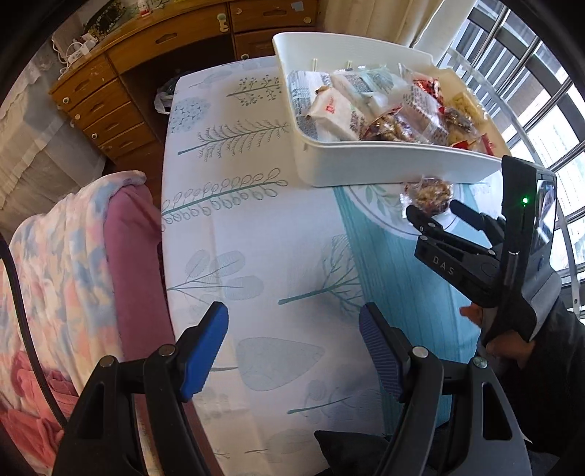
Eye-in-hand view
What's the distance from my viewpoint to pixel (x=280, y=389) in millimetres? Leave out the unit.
196
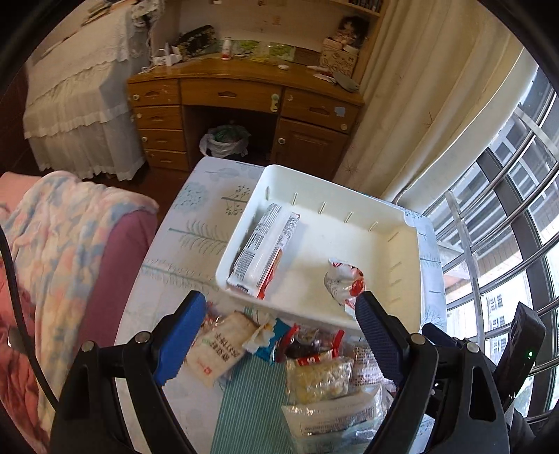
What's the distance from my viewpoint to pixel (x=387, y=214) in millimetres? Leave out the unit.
393
